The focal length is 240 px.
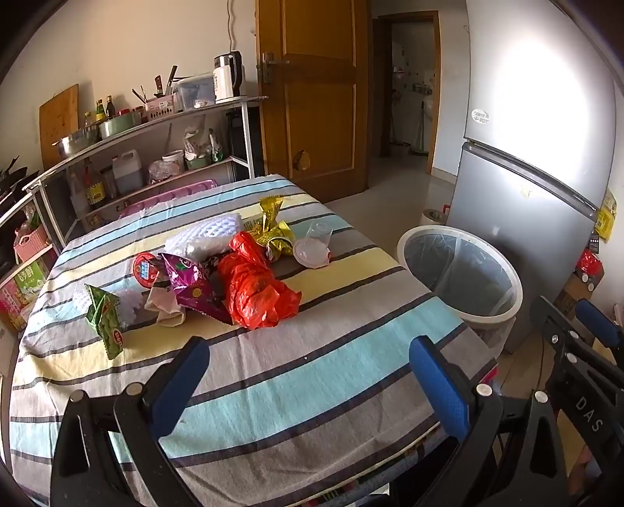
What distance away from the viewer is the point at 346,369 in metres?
0.18

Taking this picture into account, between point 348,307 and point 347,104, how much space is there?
1.48 m

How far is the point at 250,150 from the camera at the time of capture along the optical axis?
1.00 metres

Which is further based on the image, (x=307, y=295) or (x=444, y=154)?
(x=444, y=154)

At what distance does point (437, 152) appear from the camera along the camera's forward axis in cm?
207.0

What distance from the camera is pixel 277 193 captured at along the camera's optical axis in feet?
1.48

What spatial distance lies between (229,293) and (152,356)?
0.336 ft

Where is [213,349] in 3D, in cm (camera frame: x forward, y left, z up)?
(19.2, 8.3, -7.1)

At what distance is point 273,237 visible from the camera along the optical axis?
27.3 cm

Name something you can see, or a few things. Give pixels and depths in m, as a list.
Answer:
- red bag (253, 290): 0.181 m
- striped worktop (296, 374): 0.174 m

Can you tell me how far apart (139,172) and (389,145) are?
9.263ft

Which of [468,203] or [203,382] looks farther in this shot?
[468,203]

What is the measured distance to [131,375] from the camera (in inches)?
6.33

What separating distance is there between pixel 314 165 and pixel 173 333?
1.37 meters

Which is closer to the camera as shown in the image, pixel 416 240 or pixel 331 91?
pixel 416 240

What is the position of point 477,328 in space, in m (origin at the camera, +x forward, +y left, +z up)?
(0.257, -0.226, -0.081)

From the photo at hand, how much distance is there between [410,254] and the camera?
425 millimetres

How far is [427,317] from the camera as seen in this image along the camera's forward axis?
0.693ft
